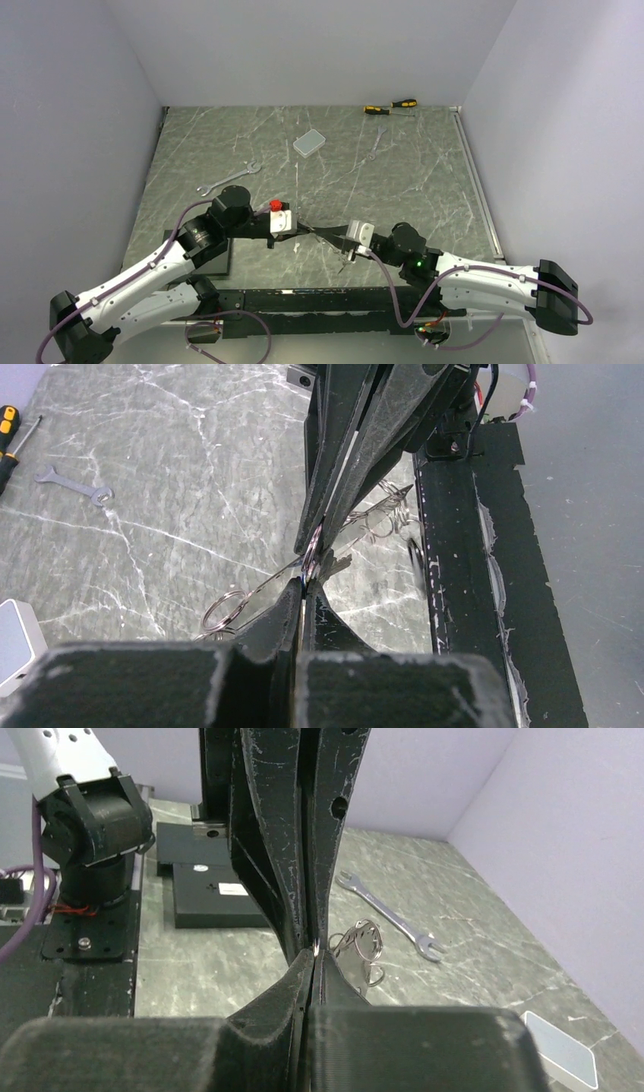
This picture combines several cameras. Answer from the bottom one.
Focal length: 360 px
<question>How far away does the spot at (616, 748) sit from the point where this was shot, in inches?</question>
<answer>23.7 in or so.</answer>
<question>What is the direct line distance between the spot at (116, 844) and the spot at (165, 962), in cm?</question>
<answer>roughly 13.4 cm</answer>
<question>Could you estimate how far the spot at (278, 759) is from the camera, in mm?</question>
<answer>That's 129 mm.</answer>
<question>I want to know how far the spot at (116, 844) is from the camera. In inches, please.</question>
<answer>About 13.9 in from the camera.</answer>
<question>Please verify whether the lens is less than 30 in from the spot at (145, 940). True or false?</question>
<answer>true</answer>
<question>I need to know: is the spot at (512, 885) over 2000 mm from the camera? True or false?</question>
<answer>false</answer>
